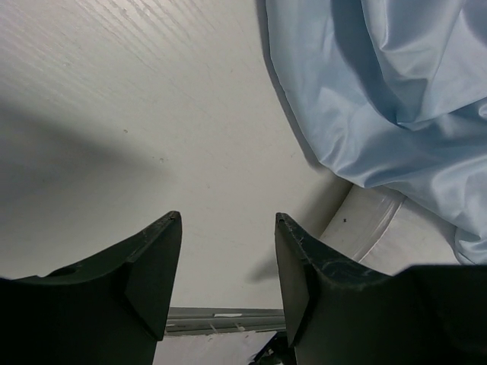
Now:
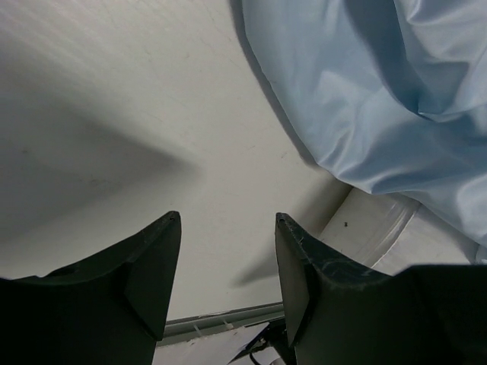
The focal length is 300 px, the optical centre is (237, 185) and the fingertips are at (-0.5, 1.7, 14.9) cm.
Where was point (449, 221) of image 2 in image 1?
[428, 207]
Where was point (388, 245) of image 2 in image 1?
[381, 231]
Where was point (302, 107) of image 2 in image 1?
[308, 112]
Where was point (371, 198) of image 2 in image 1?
[365, 194]
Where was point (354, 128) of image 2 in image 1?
[348, 133]
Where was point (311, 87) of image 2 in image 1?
[315, 98]
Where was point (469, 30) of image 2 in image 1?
[425, 55]
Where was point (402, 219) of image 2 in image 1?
[391, 209]
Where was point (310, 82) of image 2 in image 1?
[314, 94]
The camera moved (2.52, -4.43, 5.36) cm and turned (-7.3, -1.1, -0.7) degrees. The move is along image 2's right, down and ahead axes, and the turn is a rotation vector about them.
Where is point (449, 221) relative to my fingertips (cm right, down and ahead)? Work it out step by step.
Match in image 1: (428, 207)
Lens distortion: small
Without the rotation = (428, 207) rotated by (7.3, 1.1, 0.7) degrees = (436, 171)
Shift in y = 171 - 221 = -50 px
Pixels from centre = 171 - 185 = -14 px
Depth = (focal length * move down - pixels from centre * move ahead) / shift = (300 * (-4.43) - (-14) * 5.36) / (-50) = (-1329 - (-75.04)) / (-50) = -1253.96 / (-50) = 25.1 cm
Right of the camera: about 17.9 cm
Down from the camera: about 3.1 cm
Offset = (right, down, depth) - fingertips = (17.9, 3.1, 25.1) - (-0.5, 1.7, 14.9) = (18.4, 1.4, 10.2) cm
Between the fingers? no
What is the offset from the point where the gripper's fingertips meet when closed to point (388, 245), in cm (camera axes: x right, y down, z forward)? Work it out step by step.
Match in image 1: (381, 231)
Lens distortion: small
Without the rotation = (381, 231) rotated by (7.3, 1.1, 0.7) degrees = (386, 194)
Shift in y = 194 - 245 = -51 px
Pixels from centre = 194 - 185 = 9 px
Depth = (focal length * move down - pixels from centre * move ahead) / shift = (300 * (-4.43) - 9 * 5.36) / (-51) = (-1329 - 48.24) / (-51) = -1377.24 / (-51) = 27.0 cm
Right of the camera: about 13.7 cm
Down from the camera: about 5.5 cm
Offset = (right, down, depth) - fingertips = (13.7, 5.5, 27.0) - (-0.5, 1.7, 14.9) = (14.2, 3.8, 12.1) cm
Between the fingers? no
